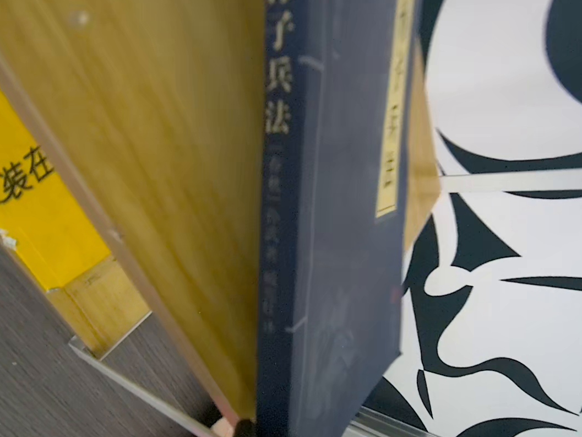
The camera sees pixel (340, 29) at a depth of 8.6 cm.
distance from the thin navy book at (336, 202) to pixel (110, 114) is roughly 5.7 cm
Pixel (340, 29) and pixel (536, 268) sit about 34.7 cm from each other.
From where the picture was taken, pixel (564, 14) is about 24.7 cm away.
